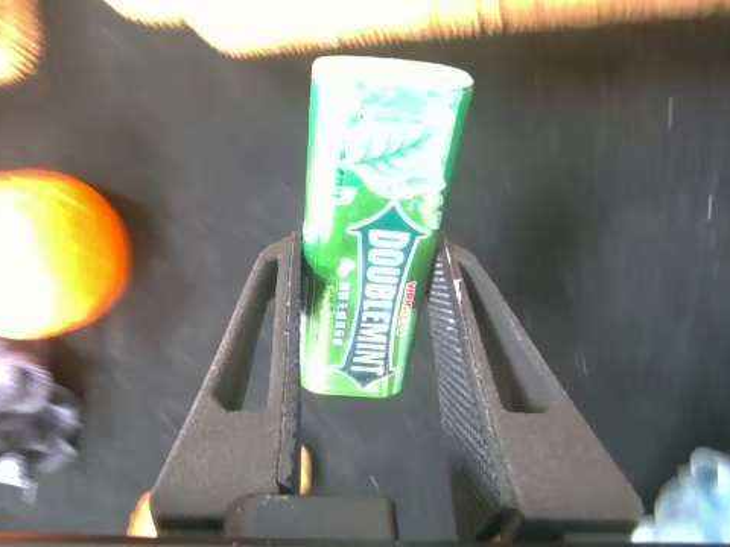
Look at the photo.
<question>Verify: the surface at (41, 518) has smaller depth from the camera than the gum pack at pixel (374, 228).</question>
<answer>No</answer>
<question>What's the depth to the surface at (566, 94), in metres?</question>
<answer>0.194 metres</answer>
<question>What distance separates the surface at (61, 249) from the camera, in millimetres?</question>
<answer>195 millimetres</answer>
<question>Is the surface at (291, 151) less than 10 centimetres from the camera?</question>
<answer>No</answer>
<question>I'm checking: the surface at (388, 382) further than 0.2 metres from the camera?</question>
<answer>No</answer>
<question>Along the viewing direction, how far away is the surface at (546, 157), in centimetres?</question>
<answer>20.0 centimetres</answer>
